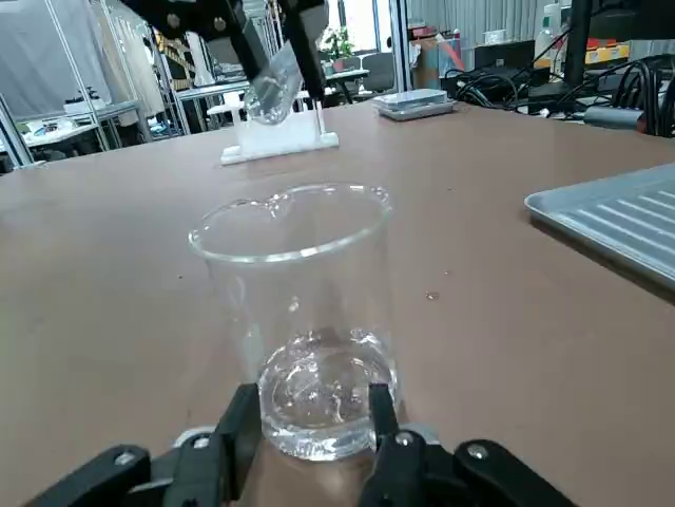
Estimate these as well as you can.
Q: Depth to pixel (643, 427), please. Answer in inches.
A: 6.4 inches.
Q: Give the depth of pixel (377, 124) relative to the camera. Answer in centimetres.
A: 90.6 centimetres.
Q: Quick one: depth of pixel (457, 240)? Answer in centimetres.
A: 33.7 centimetres.
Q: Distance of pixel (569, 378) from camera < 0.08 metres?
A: No.
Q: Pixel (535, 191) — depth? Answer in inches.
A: 16.0 inches.
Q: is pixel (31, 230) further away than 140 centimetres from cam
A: No.
